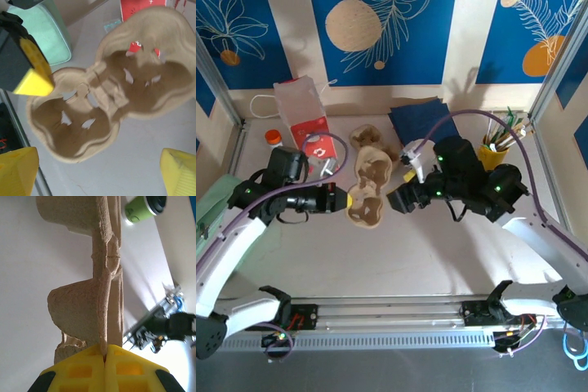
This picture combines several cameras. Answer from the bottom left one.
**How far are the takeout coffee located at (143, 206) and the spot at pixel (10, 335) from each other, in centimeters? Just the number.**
46.9

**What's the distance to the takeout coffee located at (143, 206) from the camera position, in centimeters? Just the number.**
45.9

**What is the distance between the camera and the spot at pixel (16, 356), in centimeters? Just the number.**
29.1

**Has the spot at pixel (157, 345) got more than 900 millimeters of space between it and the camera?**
No.

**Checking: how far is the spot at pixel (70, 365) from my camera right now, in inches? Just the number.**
2.7

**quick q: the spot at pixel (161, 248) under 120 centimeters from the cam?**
Yes.

